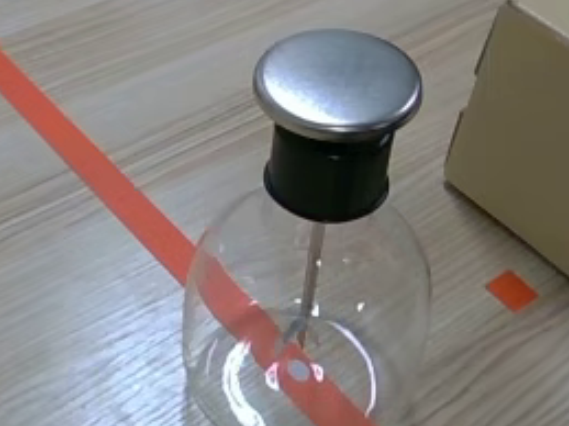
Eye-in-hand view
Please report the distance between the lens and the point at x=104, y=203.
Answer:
17.1 inches.
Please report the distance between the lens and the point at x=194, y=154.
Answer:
18.3 inches.
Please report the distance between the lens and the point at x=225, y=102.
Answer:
19.7 inches.
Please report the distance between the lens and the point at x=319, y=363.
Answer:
12.1 inches.
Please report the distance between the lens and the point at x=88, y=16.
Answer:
21.7 inches.
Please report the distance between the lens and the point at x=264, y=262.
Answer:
11.6 inches.
